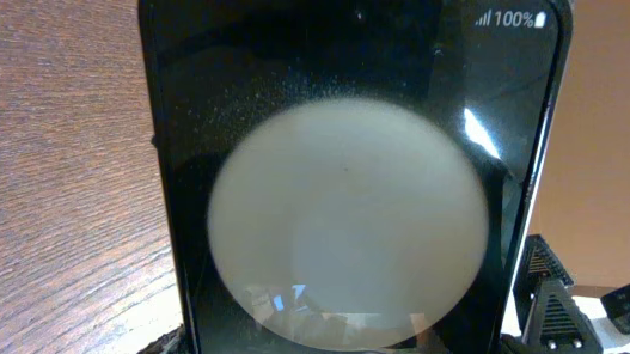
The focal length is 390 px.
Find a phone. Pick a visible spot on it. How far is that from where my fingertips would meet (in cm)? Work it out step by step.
Where the fingertips would meet: pixel (344, 353), depth ≈ 9.5 cm
Phone: pixel (352, 113), depth ≈ 7.0 cm
Ahead = object depth − fingertip depth = 7.0 − 9.5 = -2.5 cm
Right of the fingertips ≈ 0.2 cm
Down from the fingertips ≈ -5.2 cm
Straight-line distance = √(ahead² + right² + down²) = √((-2.5)² + 0.2² + (-5.2)²) = 5.8 cm
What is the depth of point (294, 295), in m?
0.085
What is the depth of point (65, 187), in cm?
15.4
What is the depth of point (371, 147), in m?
0.073
